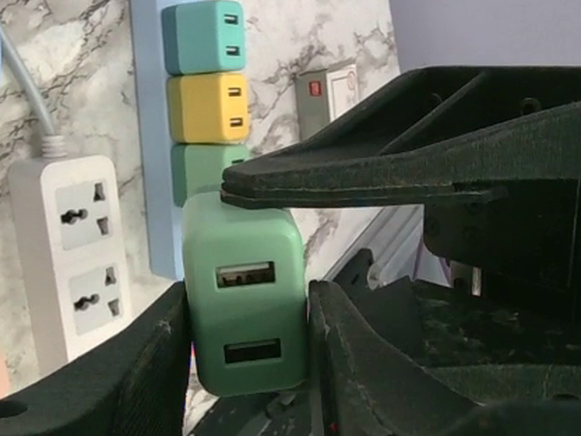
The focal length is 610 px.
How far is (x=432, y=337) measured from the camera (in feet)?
0.499

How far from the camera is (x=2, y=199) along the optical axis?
0.323m

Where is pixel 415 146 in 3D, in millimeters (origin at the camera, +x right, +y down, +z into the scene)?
(32, -18, 155)

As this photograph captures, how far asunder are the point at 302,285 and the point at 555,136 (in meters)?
0.063

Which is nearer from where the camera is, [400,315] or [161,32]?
[400,315]

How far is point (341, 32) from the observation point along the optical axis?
601mm

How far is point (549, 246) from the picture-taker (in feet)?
0.552

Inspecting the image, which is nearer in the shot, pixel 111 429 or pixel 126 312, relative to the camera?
pixel 111 429

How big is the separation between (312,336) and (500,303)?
0.217 feet

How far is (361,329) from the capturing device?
109mm

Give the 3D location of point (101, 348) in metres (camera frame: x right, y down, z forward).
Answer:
(-0.031, 0.021, 0.099)

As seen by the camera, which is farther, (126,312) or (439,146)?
(126,312)

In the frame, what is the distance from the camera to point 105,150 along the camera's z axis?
0.376 m

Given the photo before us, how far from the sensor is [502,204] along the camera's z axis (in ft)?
0.580

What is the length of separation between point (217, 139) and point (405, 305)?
0.715ft

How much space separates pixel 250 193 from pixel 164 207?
0.878 ft

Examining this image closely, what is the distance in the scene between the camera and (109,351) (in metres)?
0.097

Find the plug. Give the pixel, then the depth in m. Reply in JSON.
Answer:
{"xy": [245, 295], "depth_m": 0.130}
